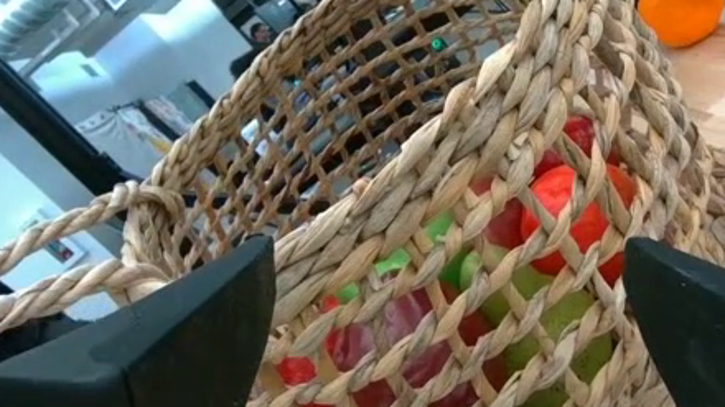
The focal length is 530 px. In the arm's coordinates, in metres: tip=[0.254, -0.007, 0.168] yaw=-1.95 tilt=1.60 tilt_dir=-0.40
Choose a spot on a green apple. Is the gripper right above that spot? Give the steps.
Green apple: pixel (541, 406)
Spot straight below the gripper: below the picture
Gap right in the picture ≈ -0.025 m
Gap up in the picture ≈ 0.054 m
Picture right, in the arm's axes = (cos(yaw), sin(yaw)) = (cos(-1.95), sin(-1.95)) = (-0.370, -0.929)
Picture up, in the arm's axes = (-sin(yaw), cos(yaw)) = (0.929, -0.370)
Move = gap right × picture right + gap up × picture up = -0.025 × (-0.370, -0.929) + 0.054 × (0.929, -0.370) = (0.059, 0.003) m
New position = tip + move = (0.254, -0.007) + (0.059, 0.003) = (0.313, -0.004) m
Length of the move = √(0.059² + 0.003²) = 0.059 m
Lined up (within 0.02 m)? 0.059 ≥ 0.02, so no
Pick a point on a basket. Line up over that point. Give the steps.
Basket: pixel (409, 98)
Spot straight below the gripper: below the picture
Gap right in the picture ≈ -0.028 m
Gap up in the picture ≈ 0.333 m
Picture right, in the arm's axes = (cos(yaw), sin(yaw)) = (cos(-1.95), sin(-1.95)) = (-0.370, -0.929)
Picture up, in the arm's axes = (-sin(yaw), cos(yaw)) = (0.929, -0.370)
Move = gap right × picture right + gap up × picture up = -0.028 × (-0.370, -0.929) + 0.333 × (0.929, -0.370) = (0.320, -0.097) m
New position = tip + move = (0.254, -0.007) + (0.320, -0.097) = (0.574, -0.104) m
Length of the move = √(0.320² + (-0.097)²) = 0.334 m
Already lined up (within 0.02 m)? 0.334 ≥ 0.02, so no
